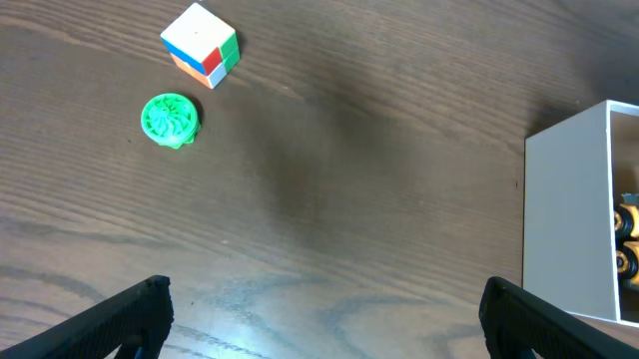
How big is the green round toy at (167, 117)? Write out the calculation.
Physical span ~ 5.4 cm
Edge pixels: (144, 106), (196, 132)
Apparent span = sqrt((196 - 144)**2 + (132 - 106)**2) = 58 px
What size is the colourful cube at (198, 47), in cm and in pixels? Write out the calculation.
Physical span ~ 6.4 cm
Edge pixels: (181, 68), (222, 21)
Apparent span = sqrt((222 - 181)**2 + (68 - 21)**2) = 62 px
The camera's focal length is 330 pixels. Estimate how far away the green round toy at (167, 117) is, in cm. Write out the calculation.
Distance = focal length * physical span / apparent span = 330 * 5.4 / 58 = 30.7 cm
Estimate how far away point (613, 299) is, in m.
0.241
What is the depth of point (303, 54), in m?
0.373
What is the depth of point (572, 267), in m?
0.282
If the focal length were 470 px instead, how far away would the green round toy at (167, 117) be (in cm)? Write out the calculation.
Distance = focal length * physical span / apparent span = 470 * 5.4 / 58 = 43.8 cm
